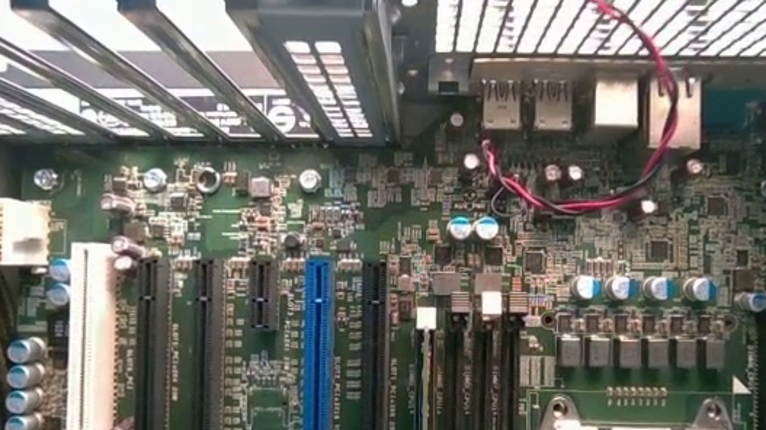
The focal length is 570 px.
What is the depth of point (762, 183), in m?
0.212
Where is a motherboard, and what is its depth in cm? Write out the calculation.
Position in the image: (319, 321)
Edges: (47, 367), (755, 340)
Apparent size = sqrt((755 - 47)^2 + (367 - 340)^2) = 709 px
True size: about 26.4 cm
Depth = focal length * true size / apparent size = 570 * 26.4 / 709 = 21.2 cm
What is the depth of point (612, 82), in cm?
18.5
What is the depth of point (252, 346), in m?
0.213
